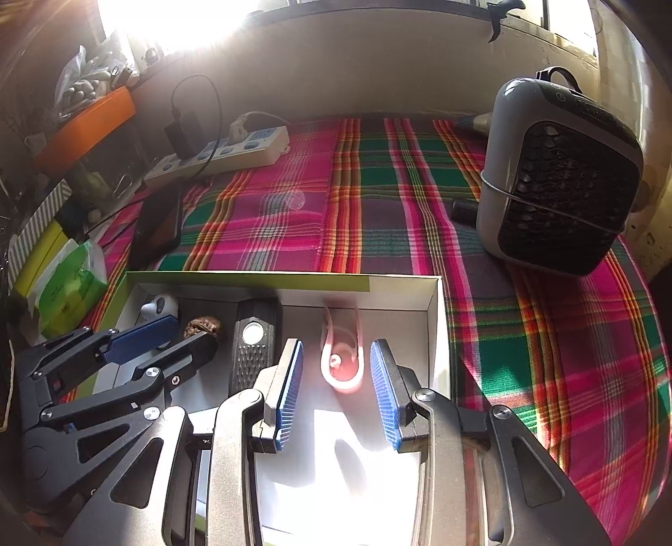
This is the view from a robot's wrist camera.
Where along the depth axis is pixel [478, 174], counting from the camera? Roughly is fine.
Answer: 23 centimetres
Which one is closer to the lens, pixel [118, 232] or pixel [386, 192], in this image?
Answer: pixel [386, 192]
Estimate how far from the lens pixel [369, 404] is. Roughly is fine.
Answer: 13 centimetres
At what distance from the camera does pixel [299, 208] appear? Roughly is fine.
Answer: 23 centimetres
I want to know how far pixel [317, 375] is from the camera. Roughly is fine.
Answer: 14 centimetres
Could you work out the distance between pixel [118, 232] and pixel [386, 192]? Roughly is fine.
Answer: 38 centimetres
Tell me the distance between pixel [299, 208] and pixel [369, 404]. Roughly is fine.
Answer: 17 centimetres
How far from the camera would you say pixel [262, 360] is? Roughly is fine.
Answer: 13 centimetres
